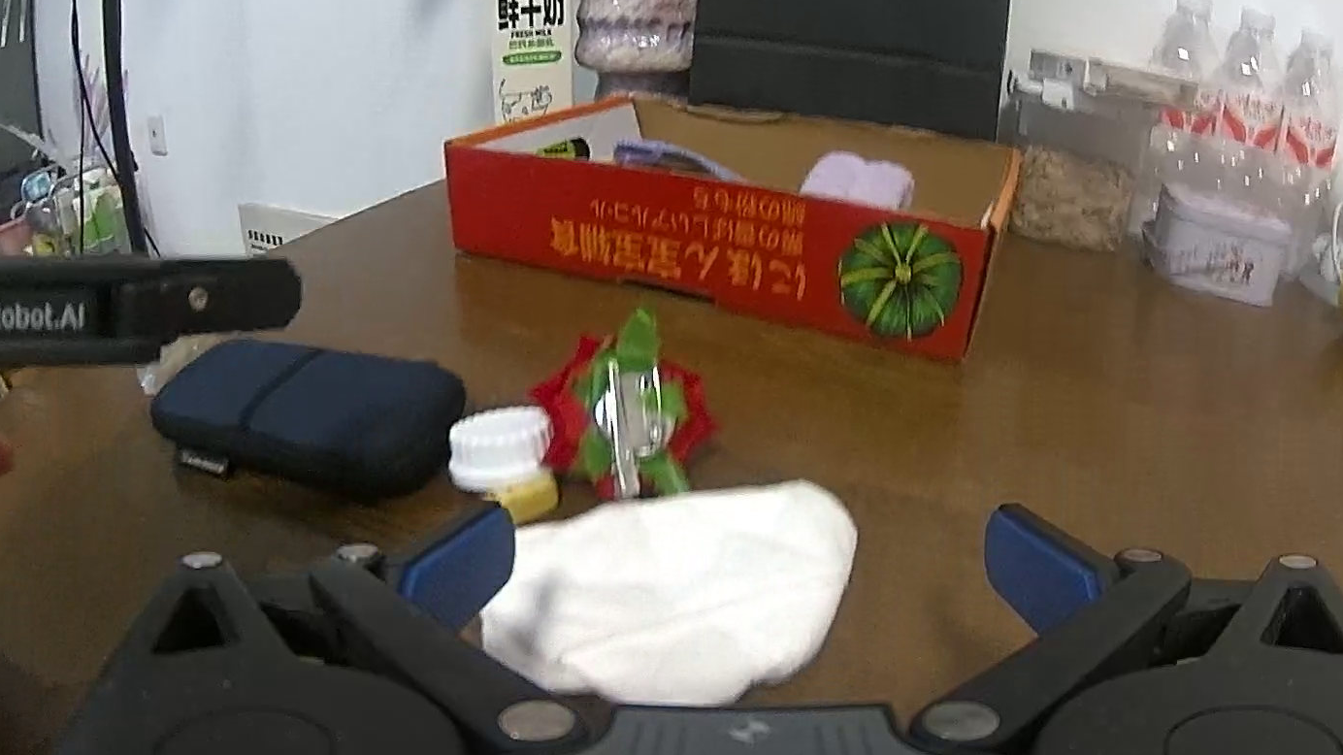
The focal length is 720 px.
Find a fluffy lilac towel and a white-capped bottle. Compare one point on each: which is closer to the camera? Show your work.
Fluffy lilac towel: pixel (838, 175), depth: about 38.2 cm
White-capped bottle: pixel (1248, 75), depth: about 49.2 cm
Compare the depths: 38.2 < 49.2
Answer: fluffy lilac towel
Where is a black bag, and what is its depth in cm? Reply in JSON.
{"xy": [353, 425], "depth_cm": 22.3}
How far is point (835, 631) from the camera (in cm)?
19.4
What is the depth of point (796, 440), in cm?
28.0
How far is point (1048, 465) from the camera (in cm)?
27.1
